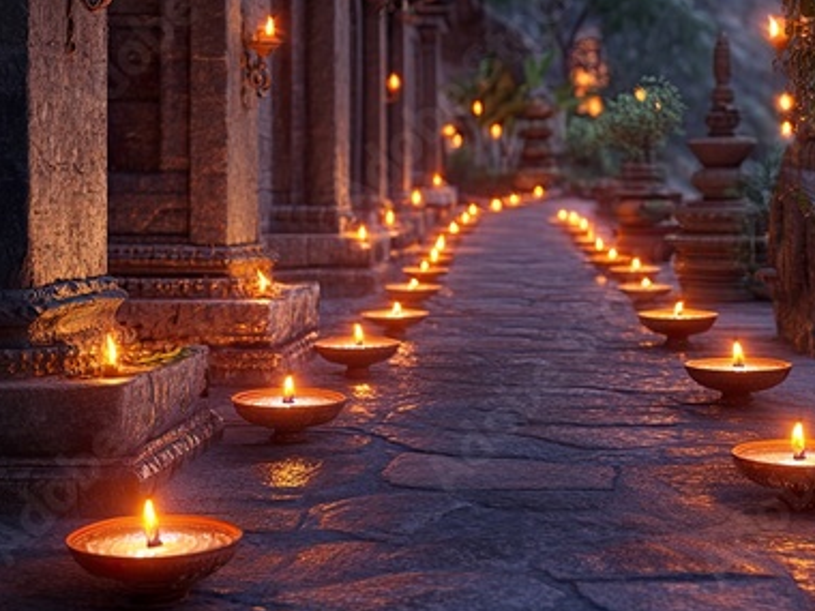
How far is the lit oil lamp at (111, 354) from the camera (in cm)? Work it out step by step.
Edge pixels: (111, 332), (111, 376)
True size ≈ 18.0 cm
Size in the image = 376 - 332 = 44 px
Focal length ≈ 1340 px
Depth = focal length · true size / size in the image = 1340 · 18.0 / 44 = 548.2 cm
